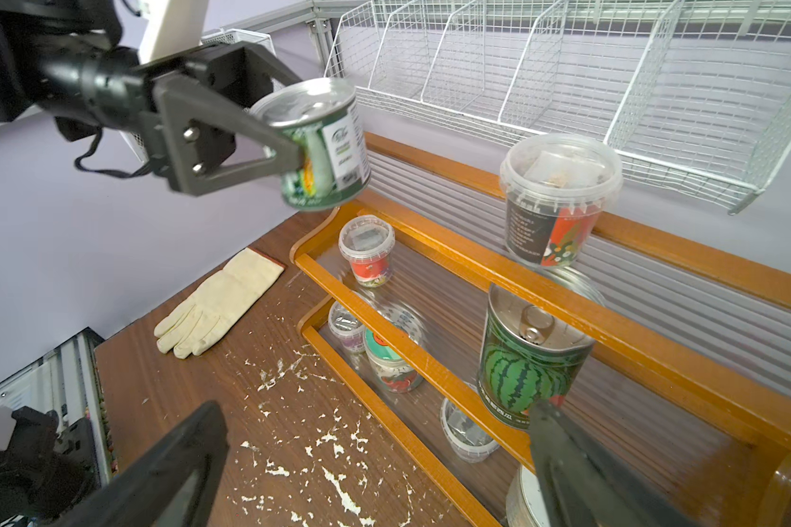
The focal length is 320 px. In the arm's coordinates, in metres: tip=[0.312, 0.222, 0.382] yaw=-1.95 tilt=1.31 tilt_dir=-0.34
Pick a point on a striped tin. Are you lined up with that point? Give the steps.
Striped tin: at (330, 155)
Spot straight below the gripper: below the picture
Offset right in the picture ≈ -0.027 m
Offset up in the picture ≈ 0.144 m
Picture right, in the arm's axes = (cos(yaw), sin(yaw)) = (cos(-1.95), sin(-1.95)) = (-0.370, -0.929)
Picture up, in the arm's axes = (-sin(yaw), cos(yaw)) = (0.929, -0.370)
Move = offset right · picture right + offset up · picture up = -0.027 · (-0.370, -0.929) + 0.144 · (0.929, -0.370) = (0.144, -0.028) m
Goal = tip + move = (0.312, 0.222) + (0.144, -0.028) = (0.456, 0.194) m
Distance to move = √(0.144² + (-0.028)²) = 0.147 m
Lined up (within 0.02 m)? 0.147 ≥ 0.02, so no
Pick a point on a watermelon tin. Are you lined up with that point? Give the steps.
Watermelon tin: at (521, 377)
Spot straight below the gripper: below the picture
Offset right in the picture ≈ 0.087 m
Offset up in the picture ≈ 0.074 m
Picture right, in the arm's axes = (cos(yaw), sin(yaw)) = (cos(-1.95), sin(-1.95)) = (-0.370, -0.929)
Picture up, in the arm's axes = (-sin(yaw), cos(yaw)) = (0.929, -0.370)
Move = offset right · picture right + offset up · picture up = 0.087 · (-0.370, -0.929) + 0.074 · (0.929, -0.370) = (0.037, -0.108) m
Goal = tip + move = (0.312, 0.222) + (0.037, -0.108) = (0.349, 0.114) m
Distance to move = √(0.037² + (-0.108)²) = 0.114 m
Lined up (within 0.02 m)? 0.114 ≥ 0.02, so no
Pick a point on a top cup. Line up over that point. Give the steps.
Top cup: at (555, 200)
Spot straight below the gripper: below the picture
Offset right in the picture ≈ 0.103 m
Offset up in the picture ≈ 0.117 m
Picture right, in the arm's axes = (cos(yaw), sin(yaw)) = (cos(-1.95), sin(-1.95)) = (-0.370, -0.929)
Picture up, in the arm's axes = (-sin(yaw), cos(yaw)) = (0.929, -0.370)
Move = offset right · picture right + offset up · picture up = 0.103 · (-0.370, -0.929) + 0.117 · (0.929, -0.370) = (0.071, -0.139) m
Goal = tip + move = (0.312, 0.222) + (0.071, -0.139) = (0.383, 0.083) m
Distance to move = √(0.071² + (-0.139)²) = 0.156 m
Lined up before the move (within 0.02 m)? 0.156 ≥ 0.02, so no
